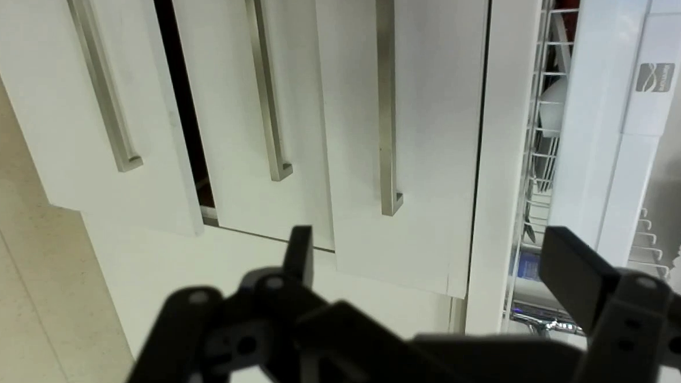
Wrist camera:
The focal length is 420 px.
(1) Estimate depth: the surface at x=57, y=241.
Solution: 39.7 inches
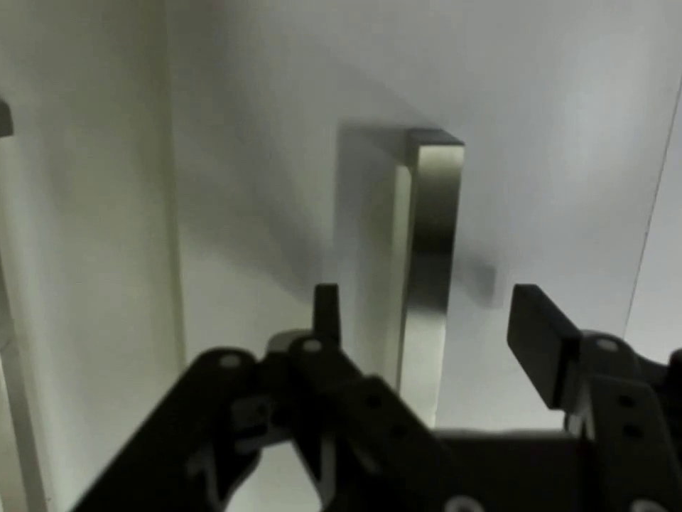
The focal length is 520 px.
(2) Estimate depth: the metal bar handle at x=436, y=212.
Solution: 6.1 inches
